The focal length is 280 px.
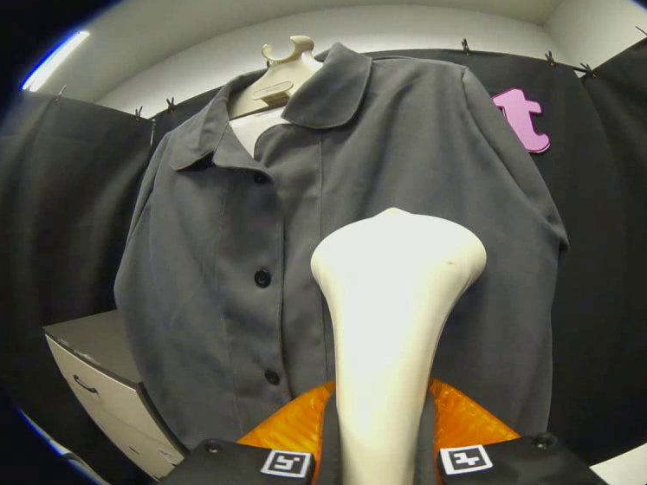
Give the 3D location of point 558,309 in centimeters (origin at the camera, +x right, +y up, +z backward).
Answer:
(73.0, -23.6, -64.5)

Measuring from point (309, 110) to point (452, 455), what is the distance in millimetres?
288

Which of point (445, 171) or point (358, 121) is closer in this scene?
point (445, 171)

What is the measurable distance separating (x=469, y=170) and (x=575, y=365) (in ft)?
3.301

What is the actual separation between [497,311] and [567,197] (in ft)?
2.794

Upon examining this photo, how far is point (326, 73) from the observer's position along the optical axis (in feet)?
0.768

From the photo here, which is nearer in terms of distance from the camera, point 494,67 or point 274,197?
point 274,197

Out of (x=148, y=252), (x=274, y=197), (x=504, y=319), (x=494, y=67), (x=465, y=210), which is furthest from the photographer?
(x=494, y=67)

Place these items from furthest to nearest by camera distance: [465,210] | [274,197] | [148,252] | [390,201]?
[148,252]
[274,197]
[390,201]
[465,210]

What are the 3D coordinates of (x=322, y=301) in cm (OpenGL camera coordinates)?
(-0.2, -5.3, -21.7)

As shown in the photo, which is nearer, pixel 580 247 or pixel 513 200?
pixel 513 200

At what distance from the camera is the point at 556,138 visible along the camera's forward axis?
666mm

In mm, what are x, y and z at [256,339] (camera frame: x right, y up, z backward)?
(-61, -94, -230)

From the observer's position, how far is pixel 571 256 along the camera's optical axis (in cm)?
64.2

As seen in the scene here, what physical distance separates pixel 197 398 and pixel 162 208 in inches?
9.89

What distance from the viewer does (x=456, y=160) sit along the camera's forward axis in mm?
197

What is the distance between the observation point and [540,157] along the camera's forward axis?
686 millimetres

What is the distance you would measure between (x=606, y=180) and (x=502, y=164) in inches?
38.00

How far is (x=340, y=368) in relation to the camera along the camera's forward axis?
4.43 inches

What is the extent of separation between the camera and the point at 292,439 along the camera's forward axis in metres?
0.078

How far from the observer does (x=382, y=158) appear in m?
0.219

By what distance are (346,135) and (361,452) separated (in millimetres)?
250

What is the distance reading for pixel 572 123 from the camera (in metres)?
0.643
